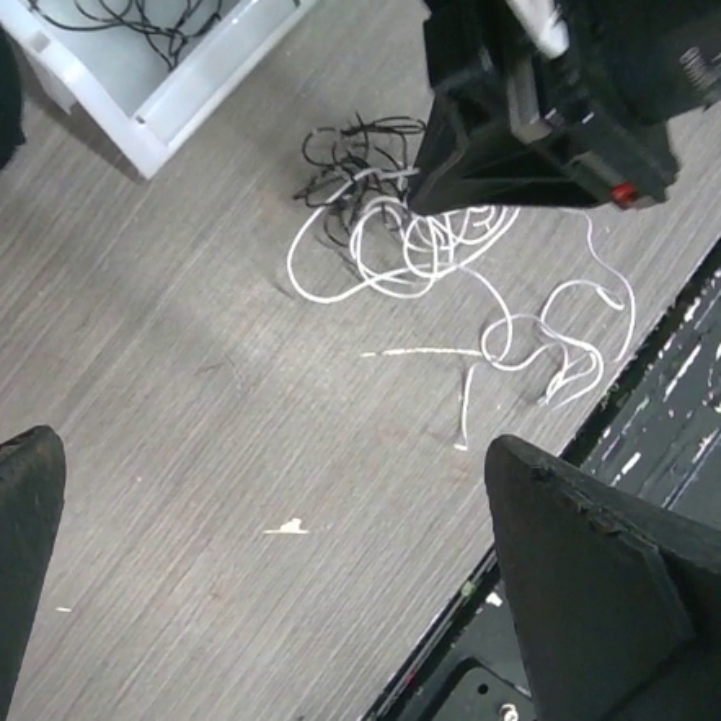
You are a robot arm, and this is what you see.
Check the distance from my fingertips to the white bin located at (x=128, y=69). 25.2 cm
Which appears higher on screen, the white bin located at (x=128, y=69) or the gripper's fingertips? the white bin located at (x=128, y=69)
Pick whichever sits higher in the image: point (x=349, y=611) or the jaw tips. the jaw tips
